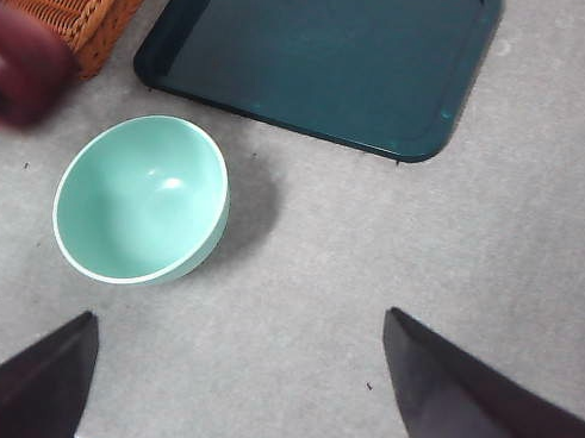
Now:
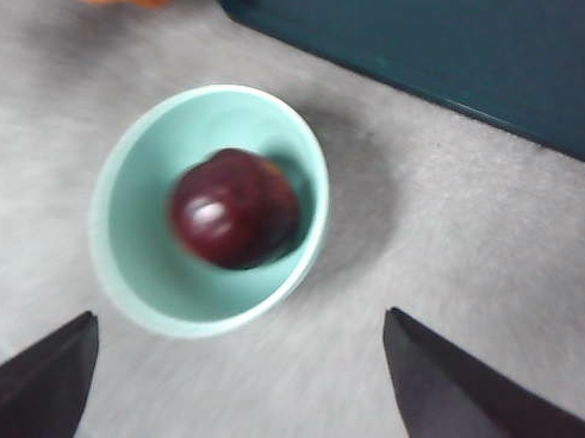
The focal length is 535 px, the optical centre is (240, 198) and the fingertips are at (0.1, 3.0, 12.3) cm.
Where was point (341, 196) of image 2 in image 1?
[238, 197]
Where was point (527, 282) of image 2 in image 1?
[363, 236]
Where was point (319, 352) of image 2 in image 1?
[230, 307]
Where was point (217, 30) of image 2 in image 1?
[134, 92]
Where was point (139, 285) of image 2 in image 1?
[84, 261]
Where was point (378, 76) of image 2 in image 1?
[256, 116]
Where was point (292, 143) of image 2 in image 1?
[201, 152]
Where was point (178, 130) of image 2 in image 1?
[115, 150]
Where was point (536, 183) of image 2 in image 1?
[363, 174]
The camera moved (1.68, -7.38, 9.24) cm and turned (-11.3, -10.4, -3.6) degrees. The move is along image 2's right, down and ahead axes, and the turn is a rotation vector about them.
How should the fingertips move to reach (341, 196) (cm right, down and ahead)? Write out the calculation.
In image 1: (238, 197)
Lens distortion: small
Corrected for the turn = (238, 197) rotated by (11.3, 10.4, 3.6) degrees = (341, 92)
Shift in y = 92 - 196 = -104 px
Pixels from centre = 92 - 198 = -106 px
Depth = (focal length × move down - pixels from centre × move ahead) / shift = (535 × (-7.38) - (-106) × 9.24) / (-104) = (-3948.3 - (-979.44)) / (-104) = -2968.86 / (-104) = 28.5 cm
Right of the camera = (x - centre x) × depth / focal length = (341 - 240) × 28.5 / 535 = 5.4 cm
Down from the camera = (y - centre y) × depth / focal length = (196 - 198) × 28.5 / 535 = -0.1 cm
From the fingertips = (right, down, depth) - fingertips = (5.4, -0.1, 28.5) - (0.1, 3.0, 12.3) = (5.3, -3.1, 16.2) cm
Between the fingers? no
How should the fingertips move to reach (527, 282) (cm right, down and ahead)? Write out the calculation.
In image 1: (363, 236)
Lens distortion: small
Corrected for the turn = (363, 236) rotated by (11.3, 10.4, 3.6) degrees = (472, 140)
Shift in y = 140 - 282 = -142 px
Pixels from centre = 140 - 198 = -58 px
Depth = (focal length × move down - pixels from centre × move ahead) / shift = (535 × (-7.38) - (-58) × 9.24) / (-142) = (-3948.3 - (-535.92)) / (-142) = -3412.38 / (-142) = 24.0 cm
Right of the camera ≈ 12.7 cm
Down from the camera ≈ 3.8 cm
From the fingertips = (right, down, depth) - fingertips = (12.7, 3.8, 24.0) - (0.1, 3.0, 12.3) = (12.6, 0.8, 11.7) cm
Between the fingers? no
